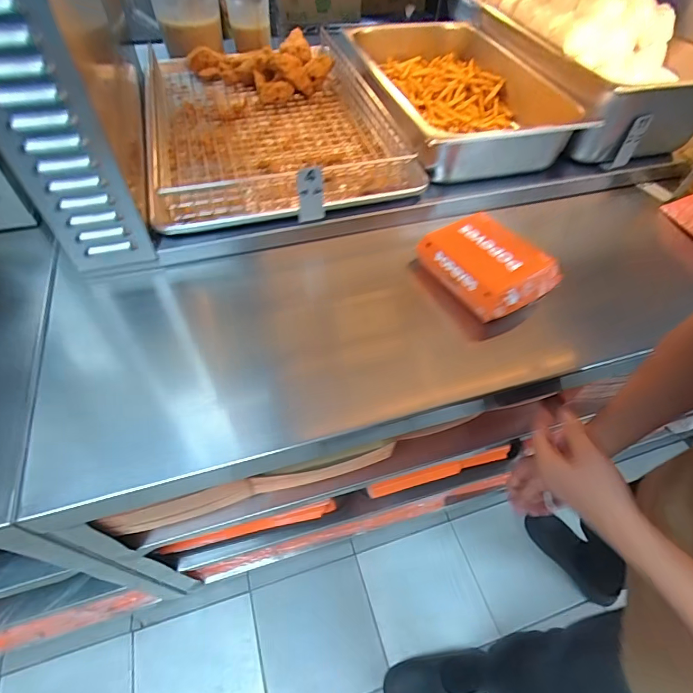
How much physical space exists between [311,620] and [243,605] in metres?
0.181

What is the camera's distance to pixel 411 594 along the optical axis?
3.622 feet

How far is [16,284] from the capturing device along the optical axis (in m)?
0.714

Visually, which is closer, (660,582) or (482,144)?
(660,582)

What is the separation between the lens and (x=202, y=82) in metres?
0.911

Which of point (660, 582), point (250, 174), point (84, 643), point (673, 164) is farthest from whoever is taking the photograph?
point (84, 643)

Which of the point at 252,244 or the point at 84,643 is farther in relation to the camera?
the point at 84,643

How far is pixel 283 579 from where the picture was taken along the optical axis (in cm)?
108.9

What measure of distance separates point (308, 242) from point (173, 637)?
3.368 ft

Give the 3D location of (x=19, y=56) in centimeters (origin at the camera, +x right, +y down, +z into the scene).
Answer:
(-32.2, -28.5, 40.2)

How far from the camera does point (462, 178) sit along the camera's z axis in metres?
0.714

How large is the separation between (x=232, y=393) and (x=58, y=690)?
0.828m

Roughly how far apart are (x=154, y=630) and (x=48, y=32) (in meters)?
1.204

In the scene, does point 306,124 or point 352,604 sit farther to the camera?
point 352,604

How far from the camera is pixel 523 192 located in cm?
76.8

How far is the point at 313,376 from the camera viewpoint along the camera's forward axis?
0.885 metres

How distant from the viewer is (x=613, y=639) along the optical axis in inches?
22.46

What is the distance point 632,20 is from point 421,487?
100.8cm

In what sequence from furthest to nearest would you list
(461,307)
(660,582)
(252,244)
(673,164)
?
1. (673,164)
2. (252,244)
3. (461,307)
4. (660,582)

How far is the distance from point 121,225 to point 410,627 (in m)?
1.134

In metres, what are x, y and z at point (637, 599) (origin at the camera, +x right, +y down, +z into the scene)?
(0.363, 0.316, 0.508)

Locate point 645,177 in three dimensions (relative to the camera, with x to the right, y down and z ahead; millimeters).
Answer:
(609, -344, 829)

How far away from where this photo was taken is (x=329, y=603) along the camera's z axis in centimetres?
107.5
